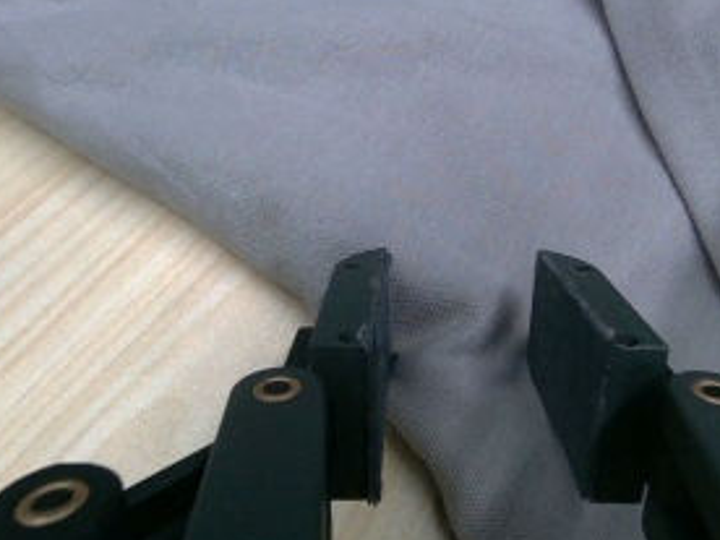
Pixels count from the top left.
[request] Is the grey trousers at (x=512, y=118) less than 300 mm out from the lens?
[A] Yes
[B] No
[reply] [A]
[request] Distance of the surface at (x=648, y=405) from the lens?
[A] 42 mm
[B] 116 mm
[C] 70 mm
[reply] [C]
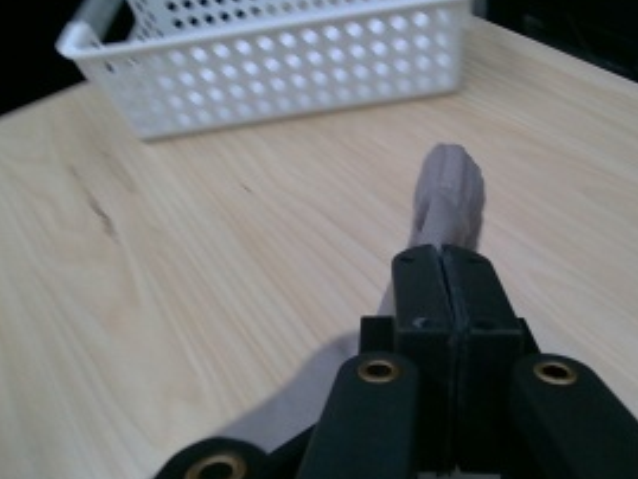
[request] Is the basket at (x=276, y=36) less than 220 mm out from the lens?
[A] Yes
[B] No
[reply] [B]
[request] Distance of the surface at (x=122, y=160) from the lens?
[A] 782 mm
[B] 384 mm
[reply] [B]
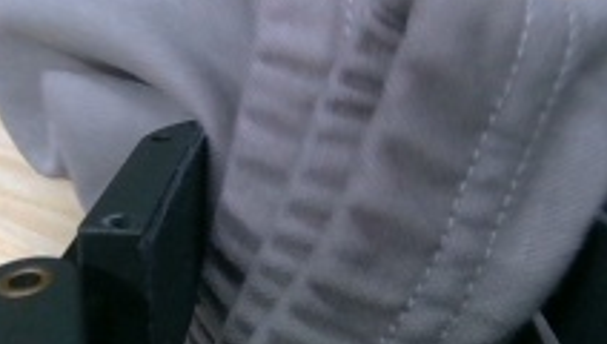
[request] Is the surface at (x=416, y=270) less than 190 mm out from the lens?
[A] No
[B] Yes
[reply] [B]
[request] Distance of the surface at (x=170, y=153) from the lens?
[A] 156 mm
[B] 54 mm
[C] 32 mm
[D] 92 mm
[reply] [D]
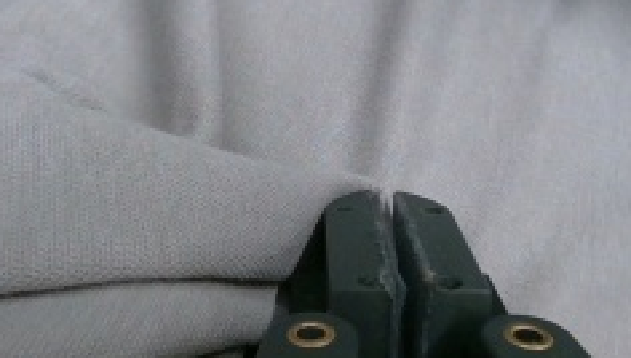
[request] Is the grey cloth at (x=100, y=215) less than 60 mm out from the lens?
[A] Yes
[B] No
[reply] [B]
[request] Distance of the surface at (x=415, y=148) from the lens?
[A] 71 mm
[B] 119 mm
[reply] [B]
